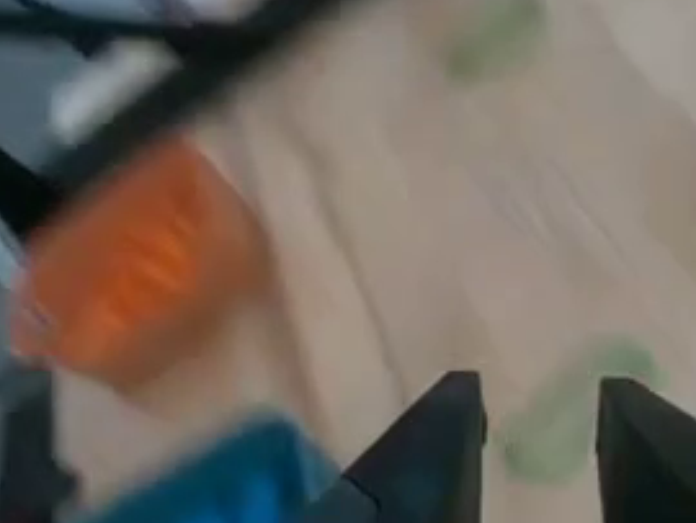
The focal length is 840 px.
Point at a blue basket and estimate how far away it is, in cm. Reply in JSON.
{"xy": [220, 503], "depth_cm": 37.9}
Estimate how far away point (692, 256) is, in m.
0.371
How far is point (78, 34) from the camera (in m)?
0.587
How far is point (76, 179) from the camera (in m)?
0.669
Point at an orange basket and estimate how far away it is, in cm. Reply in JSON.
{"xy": [145, 258], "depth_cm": 52.1}
